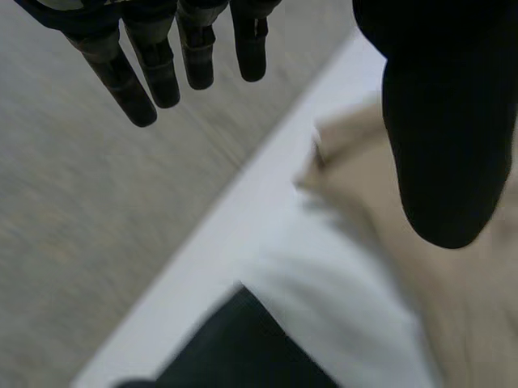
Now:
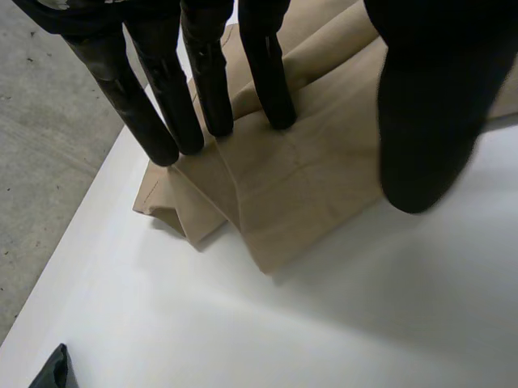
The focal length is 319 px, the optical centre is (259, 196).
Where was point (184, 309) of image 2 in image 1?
[364, 270]
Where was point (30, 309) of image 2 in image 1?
[184, 257]
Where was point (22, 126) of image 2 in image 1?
[203, 120]
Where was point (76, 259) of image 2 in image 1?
[233, 227]
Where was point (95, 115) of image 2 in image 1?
[250, 121]
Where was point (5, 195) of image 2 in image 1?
[181, 168]
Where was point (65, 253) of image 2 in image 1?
[217, 222]
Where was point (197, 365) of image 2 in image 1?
[382, 303]
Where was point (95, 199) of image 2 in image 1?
[244, 186]
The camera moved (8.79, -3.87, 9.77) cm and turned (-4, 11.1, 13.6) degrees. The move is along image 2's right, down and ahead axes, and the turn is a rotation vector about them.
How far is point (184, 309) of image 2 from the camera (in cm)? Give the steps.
Same point in image 1: (364, 270)
Lens distortion: small
Without the rotation = (364, 270) rotated by (4, -11.1, -13.6) degrees = (309, 226)
Shift in x = 309 - 184 = 125 px
Pixels from centre = 309 - 259 = 50 px
Depth = (focal length × move right - pixels from centre × move ahead) / shift = (319 × 8.79 - 50 × 9.77) / 125 = (2804.01 - 488.5) / 125 = 2315.51 / 125 = 18.5 cm
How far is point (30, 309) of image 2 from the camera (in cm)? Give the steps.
Same point in image 1: (184, 257)
Lens distortion: small
Without the rotation = (184, 257) rotated by (4, -11.1, -13.6) degrees = (132, 262)
Shift in x = 132 - 30 = 102 px
Pixels from centre = 132 - 259 = -127 px
Depth = (focal length × move right - pixels from centre × move ahead) / shift = (319 × 8.79 - (-127) × 9.77) / 102 = (2804.01 - (-1240.79)) / 102 = 4044.8 / 102 = 39.7 cm
